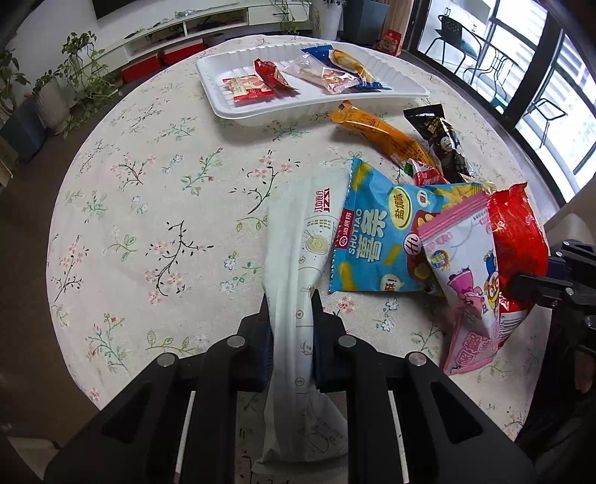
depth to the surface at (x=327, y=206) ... 12.5 cm
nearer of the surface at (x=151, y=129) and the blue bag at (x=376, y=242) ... The blue bag at (x=376, y=242)
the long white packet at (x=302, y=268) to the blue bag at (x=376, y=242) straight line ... 4.5 cm
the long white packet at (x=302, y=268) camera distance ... 10.6 cm
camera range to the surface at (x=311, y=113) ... 23.0 cm
